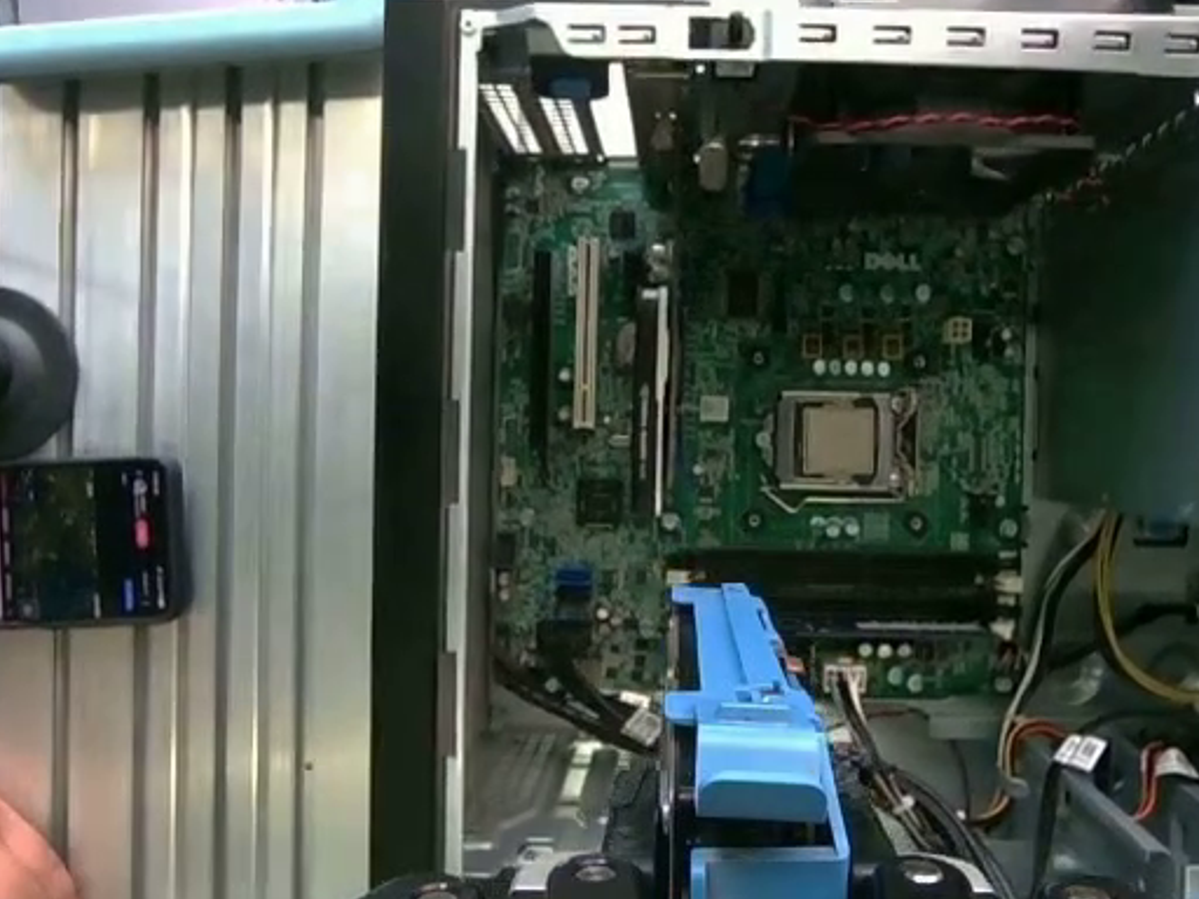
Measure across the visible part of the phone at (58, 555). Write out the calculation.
True size ≈ 7.6 cm
Opposite edges: (56, 461), (61, 622)
Size in the image = √((61 - 56)² + (622 - 461)²) = 161 px
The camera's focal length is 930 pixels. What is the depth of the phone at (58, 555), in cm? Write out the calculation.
Distance = focal length × true size / size in the image = 930 × 7.6 / 161 = 43.9 cm
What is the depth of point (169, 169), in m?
0.45
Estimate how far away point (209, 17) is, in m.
0.41
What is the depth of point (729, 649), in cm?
19.5
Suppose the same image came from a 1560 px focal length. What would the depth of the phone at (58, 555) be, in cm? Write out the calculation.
Distance = focal length × true size / size in the image = 1560 × 7.6 / 161 = 73.6 cm
